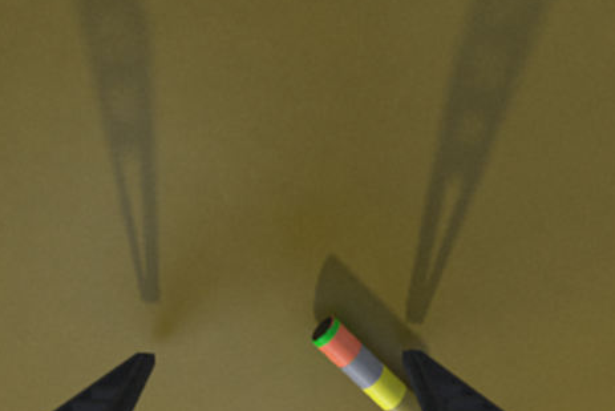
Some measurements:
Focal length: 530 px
Input: How much do the fingers need to go left or right to get in line with the battery at [368, 373]?
Output: Right 2.9 cm.
Input: How far from the tips of my gripper is the spot at [266, 35]?
Output: Roughly 10.1 cm.
Input: Tell me if the tool tip is pointed at the spot at [79, 319] with no more than 3 cm of miss. Reply YES or NO.
Output: NO.
Input: How far must I push the gripper forward so the fingertips line up with the spot at [79, 319]?
Output: Roughly 0.9 cm.
